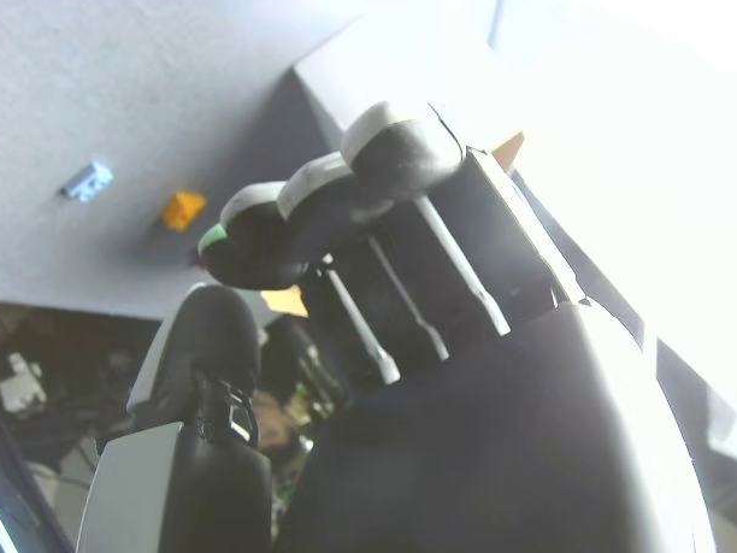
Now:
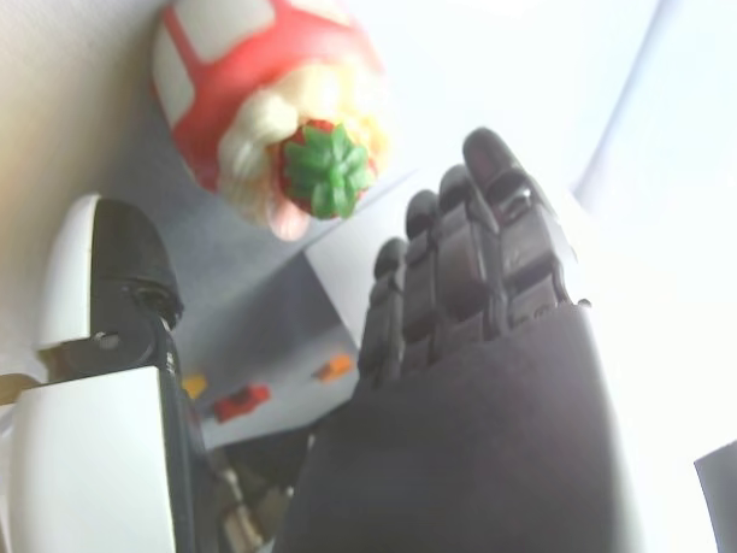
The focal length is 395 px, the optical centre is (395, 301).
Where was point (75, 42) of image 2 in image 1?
out of view
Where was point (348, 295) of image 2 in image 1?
[326, 92]
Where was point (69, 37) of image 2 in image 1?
out of view
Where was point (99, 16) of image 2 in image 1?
out of view
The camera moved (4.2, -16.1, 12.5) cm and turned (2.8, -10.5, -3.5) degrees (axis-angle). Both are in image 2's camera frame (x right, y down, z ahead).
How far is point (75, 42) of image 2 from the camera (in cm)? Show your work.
Same point in image 1: out of view, so can't triangulate
Depth by eye ≈ 10.0 cm
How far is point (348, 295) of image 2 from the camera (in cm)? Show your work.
Same point in image 1: (326, 92)
Lens distortion: small
With the camera's turn undone = (326, 92) rotated by (-2.8, 10.5, 3.5) degrees = (412, 117)
Shift in y = 117 - 295 = -178 px
Pixels from centre = 117 - 301 = -184 px
Depth = (focal length · move down - pixels from centre · move ahead) / shift = (395 · (-16.1) - (-184) · 12.5) / (-178) = (-6359.5 - (-2300)) / (-178) = -4059.5 / (-178) = 22.8 cm
